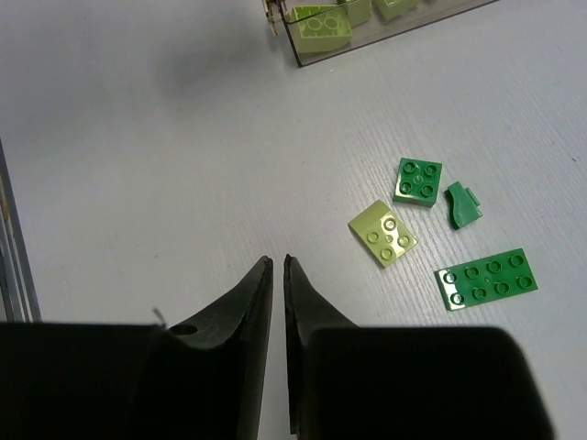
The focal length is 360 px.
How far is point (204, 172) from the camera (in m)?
0.34
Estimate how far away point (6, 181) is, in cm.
38.4
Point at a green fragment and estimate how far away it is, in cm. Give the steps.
Pixel: (502, 275)
Edges: (441, 292), (529, 268)
Span in the image = sqrt((529 - 441)**2 + (292 - 268)**2) = 91 px
True span ~ 6.4 cm
Distance from the camera = focal length * true span / span in the image = 360 * 6.4 / 91 = 25.3 cm
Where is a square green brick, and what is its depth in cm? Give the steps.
Pixel: (378, 226)
Edges: (364, 211), (401, 255)
Span in the image = sqrt((401 - 364)**2 + (255 - 211)**2) = 57 px
True span ~ 4.5 cm
Distance from the camera = focal length * true span / span in the image = 360 * 4.5 / 57 = 28.4 cm
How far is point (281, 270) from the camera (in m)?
0.31
